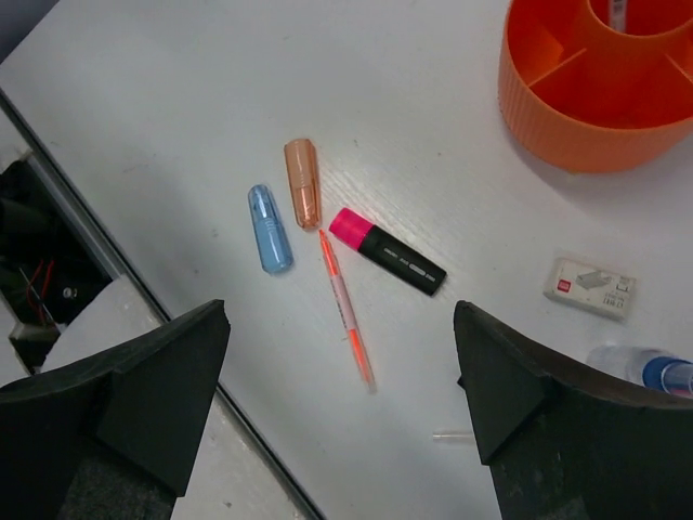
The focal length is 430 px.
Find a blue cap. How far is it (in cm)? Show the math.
Position in the image: (271, 235)
Edge pixels: (254, 232), (282, 225)
Size in pixels = sqrt((282 - 254)**2 + (232 - 225)**2) = 29 px
Physical size ~ 2.6 cm
Distance from the camera = focal length * physical size / size in pixels = 430 * 2.6 / 29 = 38.6 cm
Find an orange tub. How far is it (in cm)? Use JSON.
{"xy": [598, 98], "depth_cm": 28.7}
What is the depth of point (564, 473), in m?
0.069
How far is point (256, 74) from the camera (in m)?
0.431
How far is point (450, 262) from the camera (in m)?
0.351
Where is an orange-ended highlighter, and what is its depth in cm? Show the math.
Position in the image: (330, 262)
Edge pixels: (321, 230), (371, 392)
Size in pixels = sqrt((371 - 321)**2 + (392 - 230)**2) = 170 px
Physical size ~ 14.5 cm
Distance from the camera = focal length * physical size / size in pixels = 430 * 14.5 / 170 = 36.7 cm
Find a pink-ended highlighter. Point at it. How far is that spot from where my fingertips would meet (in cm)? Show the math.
Where the fingertips would meet: pixel (339, 311), depth ~ 14.9 cm
Pink-ended highlighter: pixel (360, 233), depth ~ 35.7 cm
Forward = object depth - fingertip depth = 35.7 - 14.9 = 20.8 cm
Right of the fingertips ~ 0.9 cm
Down from the fingertips ~ -3.9 cm
Straight-line distance = sqrt(forward**2 + right**2 + down**2) = sqrt(20.8**2 + 0.9**2 + (-3.9)**2) = 21.2 cm
